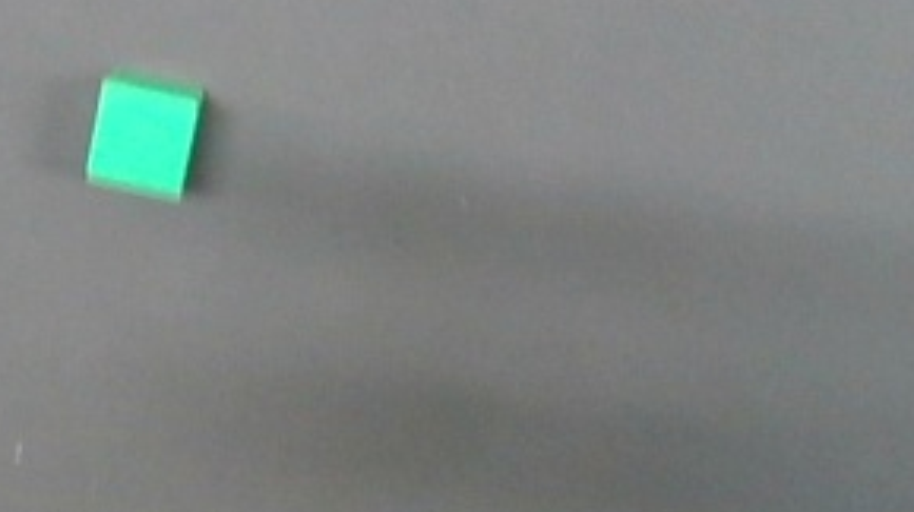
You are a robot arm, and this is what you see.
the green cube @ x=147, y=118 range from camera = 44.5 cm.
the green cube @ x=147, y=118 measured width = 3.7 cm.
